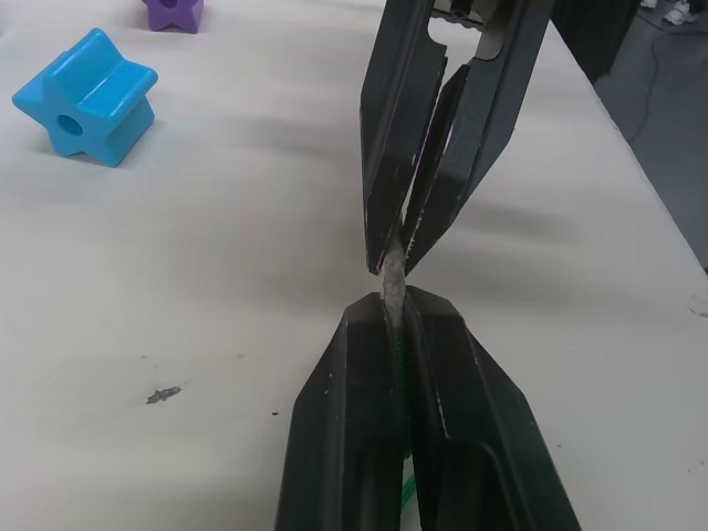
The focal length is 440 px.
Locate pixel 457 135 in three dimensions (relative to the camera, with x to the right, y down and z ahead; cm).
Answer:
(2.2, -2.7, 9.2)

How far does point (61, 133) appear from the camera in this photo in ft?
0.44

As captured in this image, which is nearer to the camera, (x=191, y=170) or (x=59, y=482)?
(x=59, y=482)

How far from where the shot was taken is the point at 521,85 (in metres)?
0.09

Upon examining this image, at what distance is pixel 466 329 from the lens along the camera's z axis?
75 mm

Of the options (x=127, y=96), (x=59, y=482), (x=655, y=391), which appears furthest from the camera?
(x=127, y=96)

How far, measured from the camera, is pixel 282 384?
0.338ft

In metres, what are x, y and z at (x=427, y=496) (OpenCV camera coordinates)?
(0.011, 0.034, 0.063)

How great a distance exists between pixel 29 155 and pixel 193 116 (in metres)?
0.06

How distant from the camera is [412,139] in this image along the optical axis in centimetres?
9.1

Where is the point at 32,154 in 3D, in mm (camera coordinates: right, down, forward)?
(-106, -36, 144)

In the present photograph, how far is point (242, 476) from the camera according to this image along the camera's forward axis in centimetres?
9.0

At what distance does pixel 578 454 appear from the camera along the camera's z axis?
101 millimetres

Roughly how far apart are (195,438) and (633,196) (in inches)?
6.69

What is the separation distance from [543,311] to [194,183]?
116 mm

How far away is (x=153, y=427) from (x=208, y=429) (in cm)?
1.2

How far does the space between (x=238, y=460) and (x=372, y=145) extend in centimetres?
7.3

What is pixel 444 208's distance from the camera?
9.5 cm

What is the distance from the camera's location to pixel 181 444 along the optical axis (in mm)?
92

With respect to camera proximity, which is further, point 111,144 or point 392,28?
point 111,144

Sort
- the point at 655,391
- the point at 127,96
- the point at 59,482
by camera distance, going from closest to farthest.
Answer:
the point at 59,482 → the point at 655,391 → the point at 127,96

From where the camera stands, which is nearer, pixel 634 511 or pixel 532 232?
pixel 634 511

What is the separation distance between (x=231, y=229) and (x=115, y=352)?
47 mm
